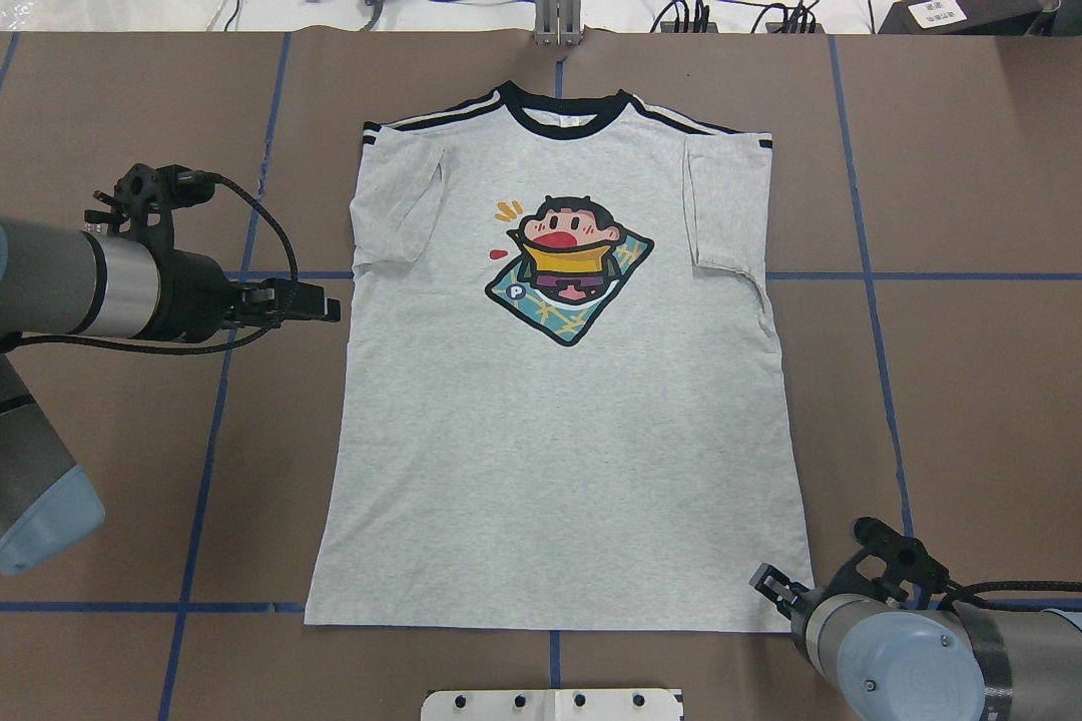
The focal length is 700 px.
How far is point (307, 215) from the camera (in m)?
0.93
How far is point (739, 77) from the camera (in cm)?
102.3
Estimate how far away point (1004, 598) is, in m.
0.77
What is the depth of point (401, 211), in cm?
92.4
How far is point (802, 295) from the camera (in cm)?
89.4
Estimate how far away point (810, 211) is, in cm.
93.9
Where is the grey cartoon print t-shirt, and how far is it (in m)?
(560, 400), 0.839 m
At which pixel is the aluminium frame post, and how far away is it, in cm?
(557, 22), 98.8 cm
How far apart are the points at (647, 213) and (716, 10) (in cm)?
49.6
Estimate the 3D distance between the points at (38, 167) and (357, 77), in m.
0.44
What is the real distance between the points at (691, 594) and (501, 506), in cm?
23.0
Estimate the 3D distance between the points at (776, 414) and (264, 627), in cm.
61.6
